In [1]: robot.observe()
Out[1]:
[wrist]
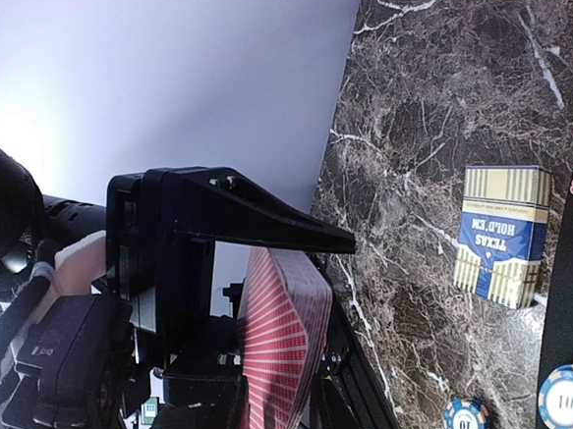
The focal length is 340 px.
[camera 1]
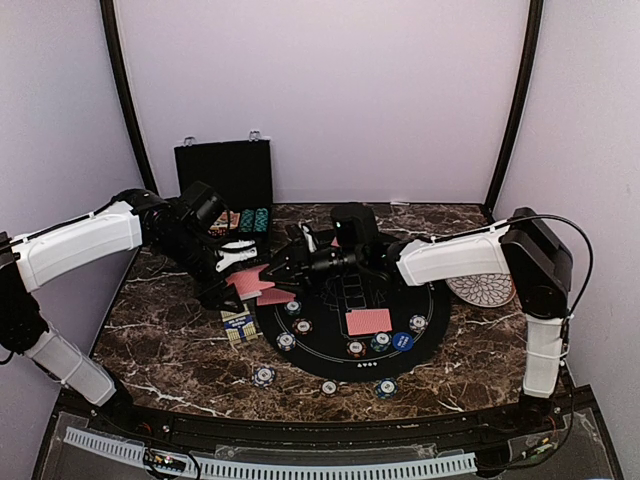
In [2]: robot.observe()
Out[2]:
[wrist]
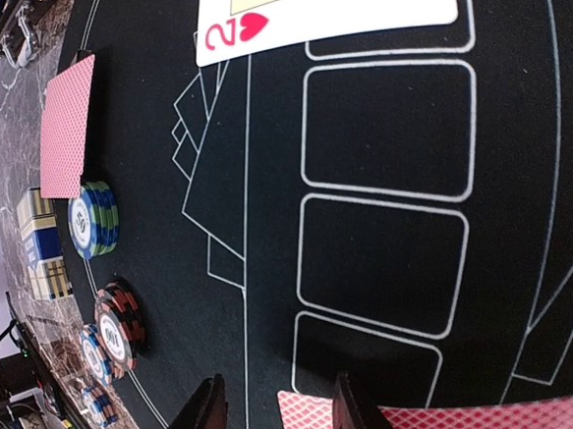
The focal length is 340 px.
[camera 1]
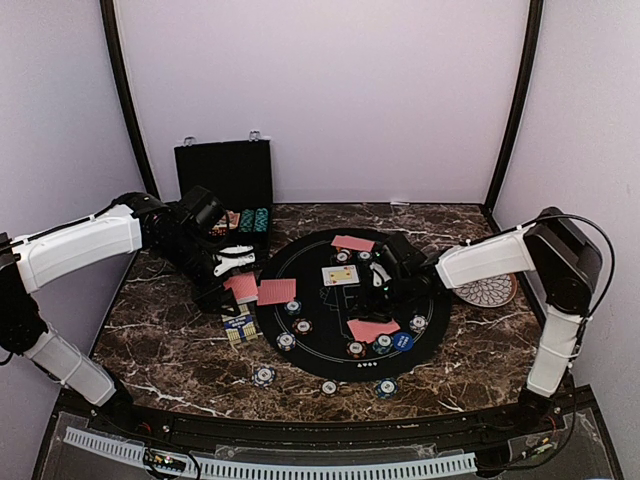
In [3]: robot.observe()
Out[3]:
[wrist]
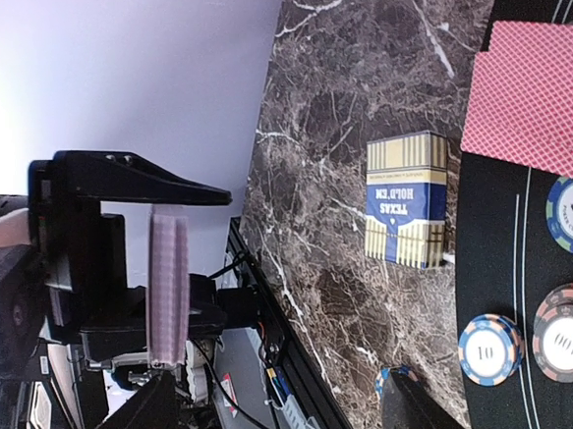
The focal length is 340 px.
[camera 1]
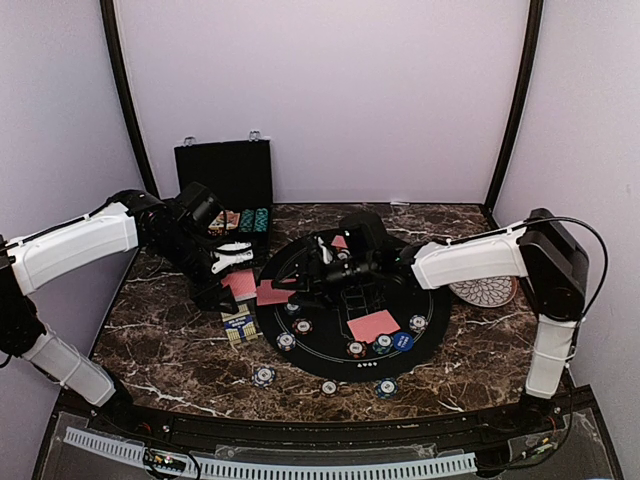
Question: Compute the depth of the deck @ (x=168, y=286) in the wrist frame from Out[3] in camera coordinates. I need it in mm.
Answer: Approximately 117 millimetres.

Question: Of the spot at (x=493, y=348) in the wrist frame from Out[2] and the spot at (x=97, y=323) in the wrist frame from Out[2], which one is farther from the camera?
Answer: The spot at (x=97, y=323) in the wrist frame from Out[2] is more distant.

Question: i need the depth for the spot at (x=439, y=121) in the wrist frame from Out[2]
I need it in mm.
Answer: I'd say 71 millimetres.

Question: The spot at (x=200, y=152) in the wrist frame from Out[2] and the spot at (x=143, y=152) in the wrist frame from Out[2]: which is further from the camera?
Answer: The spot at (x=143, y=152) in the wrist frame from Out[2] is the more distant one.

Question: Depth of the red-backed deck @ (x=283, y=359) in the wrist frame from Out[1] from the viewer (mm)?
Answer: That's 102 millimetres.

